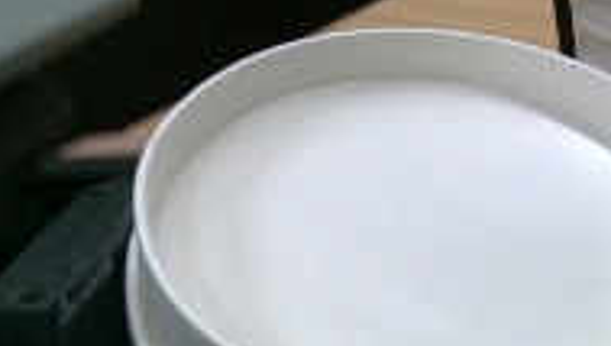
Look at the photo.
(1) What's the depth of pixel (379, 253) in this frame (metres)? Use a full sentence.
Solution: From where the picture was taken, pixel (379, 253) is about 0.071 m away.
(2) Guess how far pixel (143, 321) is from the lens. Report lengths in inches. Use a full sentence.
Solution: The depth of pixel (143, 321) is 2.7 in.
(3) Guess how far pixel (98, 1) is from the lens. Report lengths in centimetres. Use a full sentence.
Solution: The range from the camera to pixel (98, 1) is 10.0 cm.
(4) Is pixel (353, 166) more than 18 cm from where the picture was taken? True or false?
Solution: false
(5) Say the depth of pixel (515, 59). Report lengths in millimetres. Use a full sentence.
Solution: The range from the camera to pixel (515, 59) is 89 mm.
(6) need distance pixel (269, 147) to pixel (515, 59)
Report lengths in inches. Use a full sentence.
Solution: The segment joining pixel (269, 147) and pixel (515, 59) has a length of 1.3 in.
